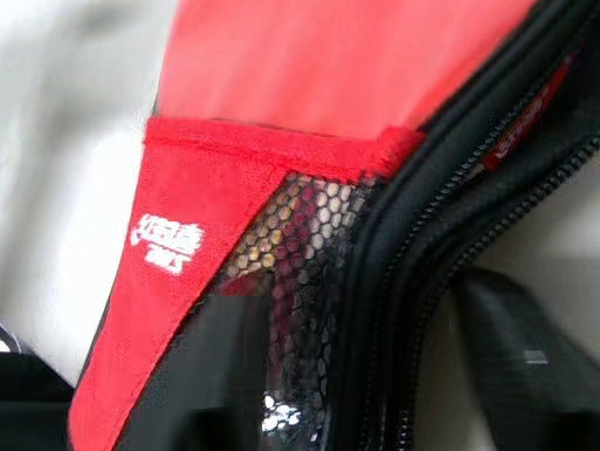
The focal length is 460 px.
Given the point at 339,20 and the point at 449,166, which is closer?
the point at 449,166

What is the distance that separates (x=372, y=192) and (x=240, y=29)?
81mm

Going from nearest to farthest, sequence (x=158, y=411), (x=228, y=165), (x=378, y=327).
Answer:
(x=158, y=411), (x=378, y=327), (x=228, y=165)

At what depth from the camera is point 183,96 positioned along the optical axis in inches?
5.96

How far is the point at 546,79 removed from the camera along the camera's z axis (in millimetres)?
79

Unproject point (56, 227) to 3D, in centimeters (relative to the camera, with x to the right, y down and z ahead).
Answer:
(-13.5, 0.1, 25.9)

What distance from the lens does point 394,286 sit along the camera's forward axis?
0.09 meters

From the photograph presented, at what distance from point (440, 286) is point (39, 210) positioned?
265 mm

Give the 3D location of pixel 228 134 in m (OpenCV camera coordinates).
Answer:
(-0.019, -0.024, 0.124)

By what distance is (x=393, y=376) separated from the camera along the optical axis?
0.293 ft

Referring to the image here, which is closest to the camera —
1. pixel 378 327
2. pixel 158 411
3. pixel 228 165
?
pixel 158 411

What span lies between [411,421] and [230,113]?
0.09m

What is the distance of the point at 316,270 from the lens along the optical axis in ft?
0.30

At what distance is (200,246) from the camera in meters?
0.12

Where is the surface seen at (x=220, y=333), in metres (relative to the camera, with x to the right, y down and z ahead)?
(-0.013, 0.017, 0.073)

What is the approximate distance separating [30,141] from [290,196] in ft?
0.90

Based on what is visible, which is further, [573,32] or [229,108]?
[229,108]

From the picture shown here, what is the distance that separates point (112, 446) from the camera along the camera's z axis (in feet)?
0.41

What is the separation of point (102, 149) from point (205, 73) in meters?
0.12

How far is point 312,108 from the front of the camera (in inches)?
4.47

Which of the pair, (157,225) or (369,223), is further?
(157,225)

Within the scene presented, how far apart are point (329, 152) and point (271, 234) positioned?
0.075 ft

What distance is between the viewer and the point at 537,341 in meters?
0.07
